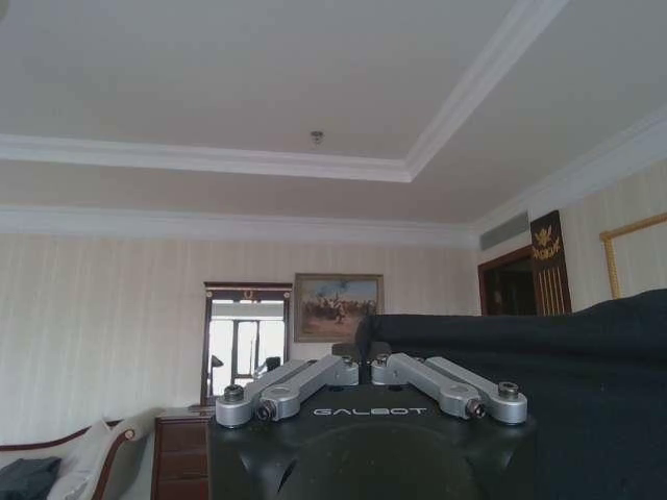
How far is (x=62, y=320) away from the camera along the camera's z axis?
3.23 metres

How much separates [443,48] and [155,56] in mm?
1277

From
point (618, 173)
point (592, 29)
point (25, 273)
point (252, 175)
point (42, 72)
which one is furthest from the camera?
point (25, 273)

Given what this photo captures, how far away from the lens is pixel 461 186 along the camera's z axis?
306.5 cm

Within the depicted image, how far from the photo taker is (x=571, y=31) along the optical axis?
5.122 feet

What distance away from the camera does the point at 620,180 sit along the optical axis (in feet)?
7.66

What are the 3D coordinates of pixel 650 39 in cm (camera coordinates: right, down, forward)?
(124.5, -85.3, 160.8)

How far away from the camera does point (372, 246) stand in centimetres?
381.1

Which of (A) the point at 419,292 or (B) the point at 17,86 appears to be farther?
(A) the point at 419,292

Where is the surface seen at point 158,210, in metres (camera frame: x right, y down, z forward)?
(-1.493, -0.378, 3.481)

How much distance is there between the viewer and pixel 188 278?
3.47 meters

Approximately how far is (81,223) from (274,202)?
5.370 ft

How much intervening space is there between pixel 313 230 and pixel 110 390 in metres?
2.08

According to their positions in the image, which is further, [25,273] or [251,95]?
[25,273]

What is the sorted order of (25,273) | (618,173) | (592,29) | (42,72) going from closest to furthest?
(592,29) → (42,72) → (618,173) → (25,273)

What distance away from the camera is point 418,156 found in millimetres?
2704

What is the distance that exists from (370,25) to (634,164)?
5.494 feet

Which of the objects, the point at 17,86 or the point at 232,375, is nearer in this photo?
the point at 17,86

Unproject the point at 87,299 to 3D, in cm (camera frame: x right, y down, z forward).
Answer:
(-200.1, 35.7, 329.8)

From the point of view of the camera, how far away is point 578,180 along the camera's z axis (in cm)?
265.2

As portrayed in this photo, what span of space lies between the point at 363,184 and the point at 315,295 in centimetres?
112.9

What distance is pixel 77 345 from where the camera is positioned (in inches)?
126.54

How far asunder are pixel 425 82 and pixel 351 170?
3.039ft
